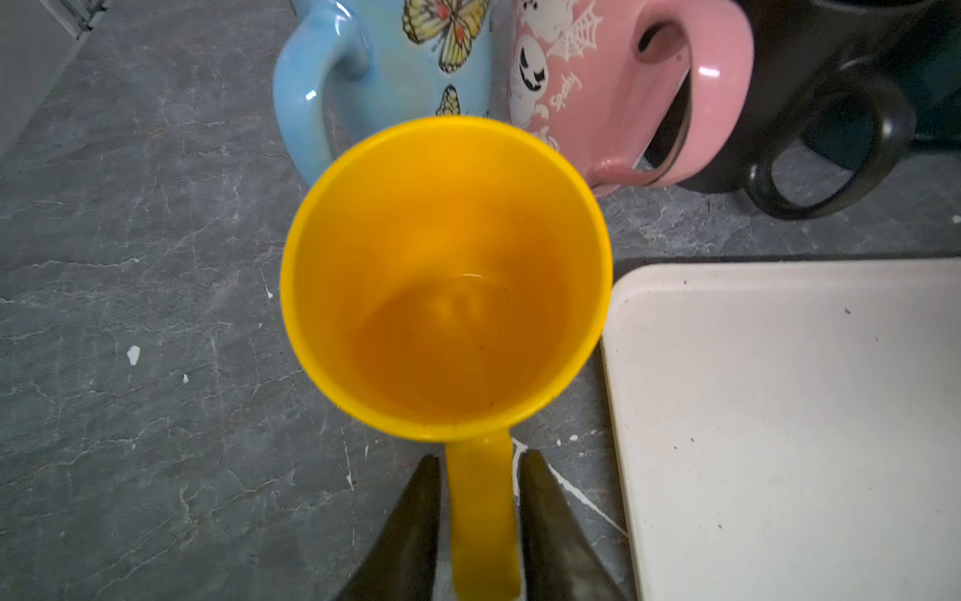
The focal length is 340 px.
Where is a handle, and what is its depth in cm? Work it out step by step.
Position in the image: (475, 502)
Edge pixels: (451, 518), (515, 514)
Size in pixels = √((515 - 451)² + (518 - 514)²) = 64 px
Real size ≈ 1.5 cm
Distance from the camera = focal length · real size / size in pixels = 340 · 1.5 / 64 = 8.0 cm
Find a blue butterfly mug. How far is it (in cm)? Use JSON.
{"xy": [398, 59], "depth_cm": 12.7}
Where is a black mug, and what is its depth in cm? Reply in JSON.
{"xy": [819, 40], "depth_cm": 13.2}
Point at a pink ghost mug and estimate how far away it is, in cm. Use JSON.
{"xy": [605, 57], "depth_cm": 12.6}
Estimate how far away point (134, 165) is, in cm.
22.8
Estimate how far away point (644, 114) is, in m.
0.149
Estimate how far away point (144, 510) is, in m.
0.148
